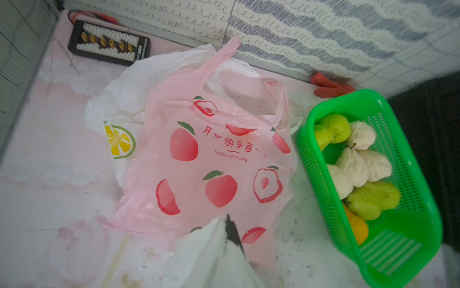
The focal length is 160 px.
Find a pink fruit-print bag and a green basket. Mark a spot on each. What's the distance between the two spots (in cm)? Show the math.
Pink fruit-print bag: pixel (214, 162), depth ≈ 29.5 cm
Green basket: pixel (401, 244), depth ≈ 38.2 cm
Gap in the image plane ≈ 47.7 cm
Depth gap = 38.2 - 29.5 = 8.7 cm
Distance = √(gap in the image plane² + depth gap²) = √(47.7² + 8.7²) = 48.5 cm
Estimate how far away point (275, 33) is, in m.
0.385
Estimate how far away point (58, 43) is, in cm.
32.6
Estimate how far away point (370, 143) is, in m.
0.406
